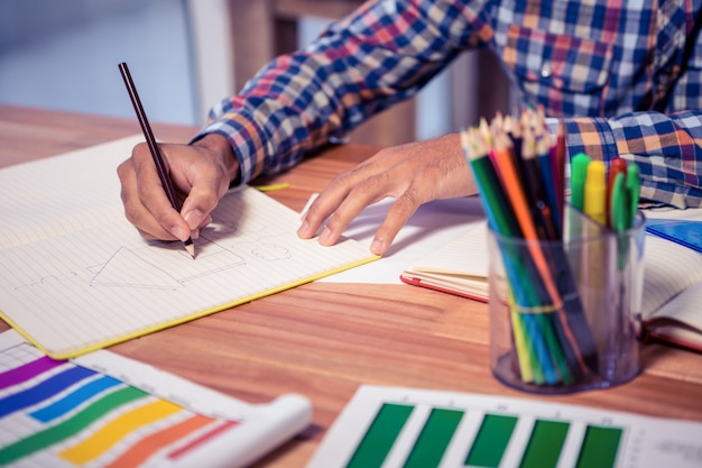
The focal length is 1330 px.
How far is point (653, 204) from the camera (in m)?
1.071
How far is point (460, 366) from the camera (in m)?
0.853
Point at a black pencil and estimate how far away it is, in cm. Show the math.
Pixel: (153, 147)
Edges: (121, 64), (193, 257)
Size in the image = sqrt((193 - 121)^2 + (257 - 64)^2) = 206 px
Real size ≈ 16.1 cm
Distance = focal length * real size / size in the image = 1330 * 16.1 / 206 = 103.9 cm
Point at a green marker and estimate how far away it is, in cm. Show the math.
Pixel: (633, 192)
Edges: (630, 227), (634, 163)
Size in the image = sqrt((634 - 630)^2 + (227 - 163)^2) = 64 px
Real size ≈ 3.8 cm
Distance = focal length * real size / size in the image = 1330 * 3.8 / 64 = 79.0 cm
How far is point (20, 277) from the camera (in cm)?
98.6
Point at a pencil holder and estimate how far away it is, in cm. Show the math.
Pixel: (566, 306)
Edges: (530, 390), (638, 212)
Size in the image = sqrt((638 - 530)^2 + (390 - 212)^2) = 208 px
Real size ≈ 12.6 cm
Distance = focal length * real size / size in the image = 1330 * 12.6 / 208 = 80.6 cm
